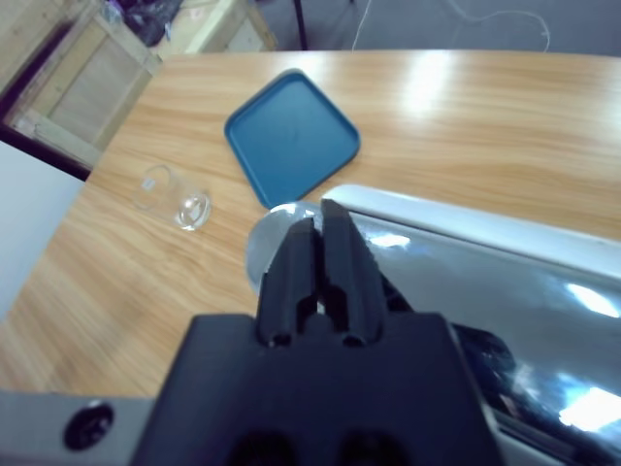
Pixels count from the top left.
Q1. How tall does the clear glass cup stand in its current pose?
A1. It's 72 mm tall.

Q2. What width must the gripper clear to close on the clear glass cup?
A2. That'd be about 68 mm.

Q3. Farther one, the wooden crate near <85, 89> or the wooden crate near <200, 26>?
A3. I think the wooden crate near <200, 26>.

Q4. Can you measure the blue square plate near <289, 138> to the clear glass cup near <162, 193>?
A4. Around 216 mm, point to point.

